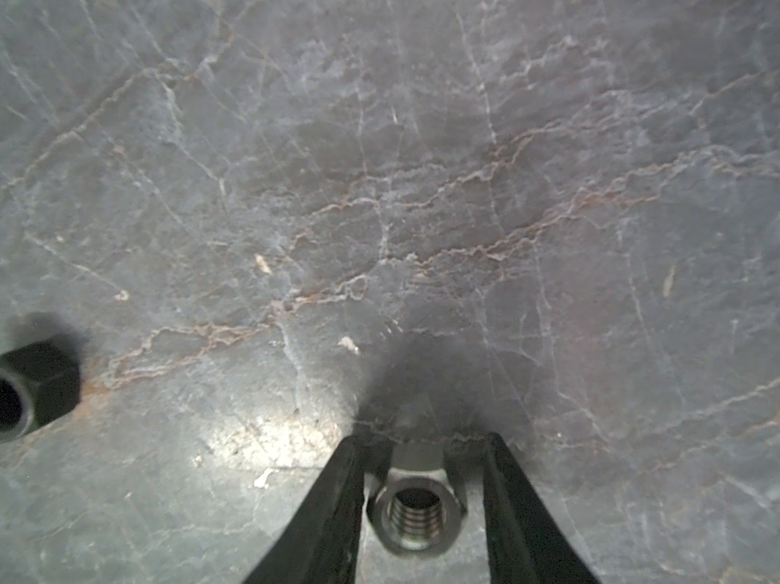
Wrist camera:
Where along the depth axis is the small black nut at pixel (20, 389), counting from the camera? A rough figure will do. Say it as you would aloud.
Nine centimetres
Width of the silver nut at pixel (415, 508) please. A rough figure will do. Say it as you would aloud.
Two centimetres
